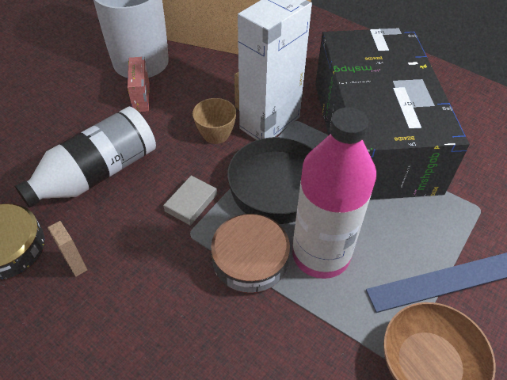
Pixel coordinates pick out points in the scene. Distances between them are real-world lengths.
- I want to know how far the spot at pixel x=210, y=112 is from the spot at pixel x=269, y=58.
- 149 millimetres
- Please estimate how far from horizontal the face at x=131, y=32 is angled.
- 89°
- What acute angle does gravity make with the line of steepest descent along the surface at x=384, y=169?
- 0°
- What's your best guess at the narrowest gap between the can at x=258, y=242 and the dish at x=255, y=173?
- 9 millimetres
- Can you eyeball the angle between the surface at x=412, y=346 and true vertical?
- 90°
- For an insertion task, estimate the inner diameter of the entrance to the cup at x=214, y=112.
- 54 millimetres
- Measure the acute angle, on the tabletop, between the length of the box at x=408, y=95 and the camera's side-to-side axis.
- 85°
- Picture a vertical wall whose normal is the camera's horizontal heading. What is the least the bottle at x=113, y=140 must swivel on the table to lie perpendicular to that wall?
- 47°
